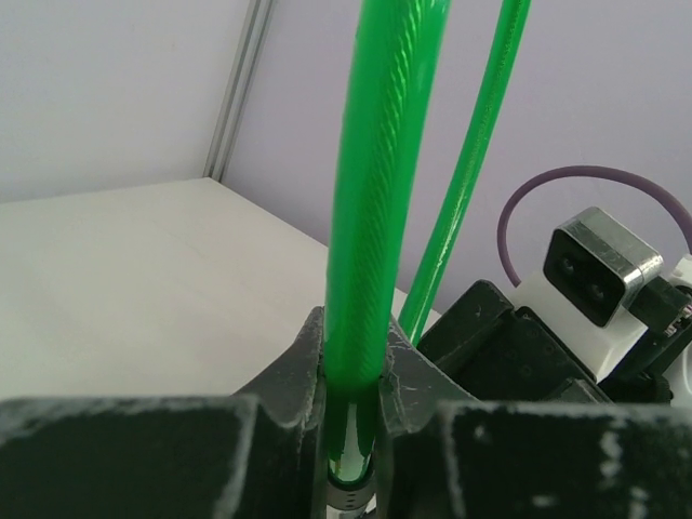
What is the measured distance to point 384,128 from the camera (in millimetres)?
67

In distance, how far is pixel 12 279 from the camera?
0.47 metres

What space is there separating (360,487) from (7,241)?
55.3 centimetres

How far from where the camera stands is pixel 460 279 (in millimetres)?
782

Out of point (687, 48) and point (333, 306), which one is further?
point (687, 48)

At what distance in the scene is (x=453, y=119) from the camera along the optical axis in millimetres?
720

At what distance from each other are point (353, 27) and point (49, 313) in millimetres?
598

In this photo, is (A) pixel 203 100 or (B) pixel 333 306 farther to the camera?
(A) pixel 203 100

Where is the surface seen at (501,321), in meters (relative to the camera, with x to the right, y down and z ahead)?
(0.075, 0.030, 0.223)

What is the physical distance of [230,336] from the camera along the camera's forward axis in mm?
515

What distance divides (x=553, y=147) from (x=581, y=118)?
53 mm

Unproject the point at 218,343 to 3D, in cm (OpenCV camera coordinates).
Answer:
(-13.5, 8.9, 49.9)

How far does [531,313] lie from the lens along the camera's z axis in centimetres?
22.9

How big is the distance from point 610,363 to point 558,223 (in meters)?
0.53

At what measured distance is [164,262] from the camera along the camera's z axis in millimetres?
589

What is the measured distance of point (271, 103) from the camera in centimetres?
84.1

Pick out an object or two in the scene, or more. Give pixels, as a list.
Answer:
- green cable (368, 215)

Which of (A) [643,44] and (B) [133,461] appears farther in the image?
(A) [643,44]
